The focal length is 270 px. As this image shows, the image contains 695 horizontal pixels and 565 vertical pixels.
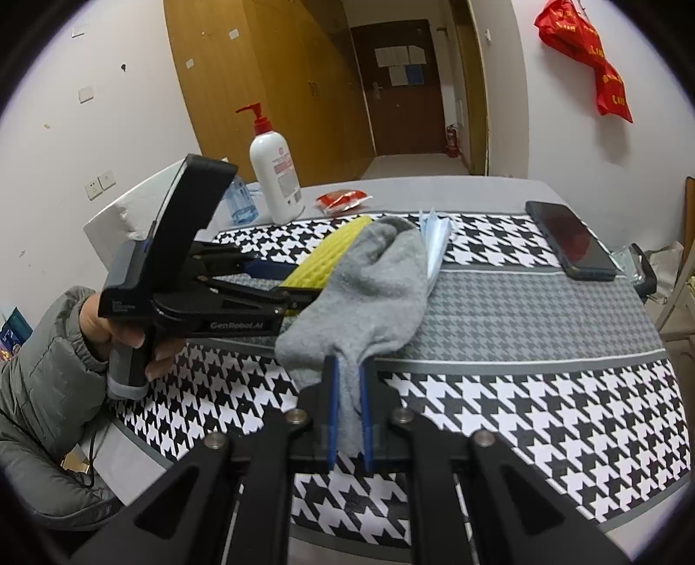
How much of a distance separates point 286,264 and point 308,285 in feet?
0.16

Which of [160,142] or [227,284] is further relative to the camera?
[160,142]

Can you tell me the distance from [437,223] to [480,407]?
16.8cm

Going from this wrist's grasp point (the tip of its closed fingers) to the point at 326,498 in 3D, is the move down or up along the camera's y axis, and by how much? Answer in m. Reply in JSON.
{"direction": "down", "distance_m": 0.081}

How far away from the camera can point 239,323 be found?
0.495ft

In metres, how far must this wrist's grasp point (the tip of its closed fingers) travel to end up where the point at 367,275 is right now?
0.05

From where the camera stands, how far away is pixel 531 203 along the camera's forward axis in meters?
0.30

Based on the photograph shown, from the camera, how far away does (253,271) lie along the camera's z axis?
23.3cm

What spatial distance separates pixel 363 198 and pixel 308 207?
109mm

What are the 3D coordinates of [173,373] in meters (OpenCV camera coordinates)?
(-0.173, 0.077, 0.214)

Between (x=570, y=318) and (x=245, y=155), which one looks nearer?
(x=570, y=318)

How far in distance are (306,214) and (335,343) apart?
0.33 m

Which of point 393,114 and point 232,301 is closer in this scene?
point 232,301

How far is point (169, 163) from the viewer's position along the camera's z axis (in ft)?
3.78

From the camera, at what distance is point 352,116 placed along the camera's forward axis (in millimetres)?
2468

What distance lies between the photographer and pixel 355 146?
102.56 inches

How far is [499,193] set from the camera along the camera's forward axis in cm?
35.8

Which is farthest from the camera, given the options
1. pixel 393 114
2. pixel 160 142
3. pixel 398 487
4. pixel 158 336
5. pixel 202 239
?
pixel 393 114

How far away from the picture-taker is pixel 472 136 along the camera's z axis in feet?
6.85

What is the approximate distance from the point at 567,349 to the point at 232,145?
5.716 ft

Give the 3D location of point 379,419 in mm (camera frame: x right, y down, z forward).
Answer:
(10, 39, 77)

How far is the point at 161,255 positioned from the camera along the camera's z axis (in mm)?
119

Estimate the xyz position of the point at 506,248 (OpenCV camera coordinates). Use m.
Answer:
(0.175, -0.052, 0.253)

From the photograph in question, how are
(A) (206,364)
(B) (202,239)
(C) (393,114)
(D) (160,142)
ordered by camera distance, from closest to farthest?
(A) (206,364) → (B) (202,239) → (D) (160,142) → (C) (393,114)

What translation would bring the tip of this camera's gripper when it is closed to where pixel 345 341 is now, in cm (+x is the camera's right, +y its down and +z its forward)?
(-0.2, -1.4, 0.0)

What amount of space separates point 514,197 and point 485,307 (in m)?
0.26

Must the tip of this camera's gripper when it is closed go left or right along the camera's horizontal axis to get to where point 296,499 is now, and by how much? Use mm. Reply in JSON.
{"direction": "left", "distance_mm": 32}
